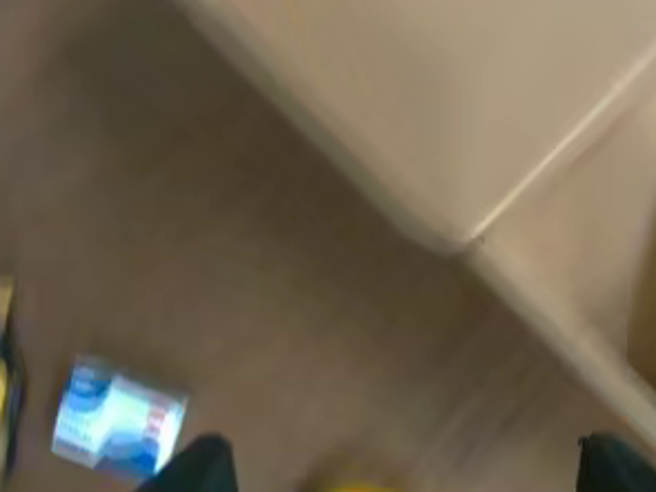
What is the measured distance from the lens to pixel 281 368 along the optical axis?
32.7cm

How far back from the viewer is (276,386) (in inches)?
12.88

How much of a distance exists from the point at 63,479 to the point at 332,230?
0.168 m

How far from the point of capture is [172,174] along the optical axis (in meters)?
0.344

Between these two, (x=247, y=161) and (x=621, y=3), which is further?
(x=247, y=161)

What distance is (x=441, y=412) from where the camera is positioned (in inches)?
12.17

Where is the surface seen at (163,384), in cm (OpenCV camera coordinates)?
(-7.3, 6.2, 34.0)

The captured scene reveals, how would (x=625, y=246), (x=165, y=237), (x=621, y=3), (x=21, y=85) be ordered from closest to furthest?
(x=621, y=3) < (x=625, y=246) < (x=165, y=237) < (x=21, y=85)

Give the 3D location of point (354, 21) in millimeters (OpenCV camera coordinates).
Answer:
(9, -74, 237)

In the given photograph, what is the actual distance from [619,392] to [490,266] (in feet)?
0.171

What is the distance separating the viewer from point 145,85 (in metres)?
0.350

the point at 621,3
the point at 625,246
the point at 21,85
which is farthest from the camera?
the point at 21,85

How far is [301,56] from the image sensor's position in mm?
242

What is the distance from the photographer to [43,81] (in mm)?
363

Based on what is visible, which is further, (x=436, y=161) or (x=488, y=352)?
(x=488, y=352)

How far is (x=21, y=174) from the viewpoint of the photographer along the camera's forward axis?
14.30 inches

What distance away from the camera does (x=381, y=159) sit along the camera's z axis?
0.222m

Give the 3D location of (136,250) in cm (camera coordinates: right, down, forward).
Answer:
(-8.7, 0.2, 34.7)

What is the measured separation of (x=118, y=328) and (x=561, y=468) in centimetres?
20.6

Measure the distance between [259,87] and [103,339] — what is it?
136 mm

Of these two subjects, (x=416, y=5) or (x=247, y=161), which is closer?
(x=416, y=5)

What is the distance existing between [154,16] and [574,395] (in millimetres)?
259

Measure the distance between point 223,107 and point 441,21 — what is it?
143 mm
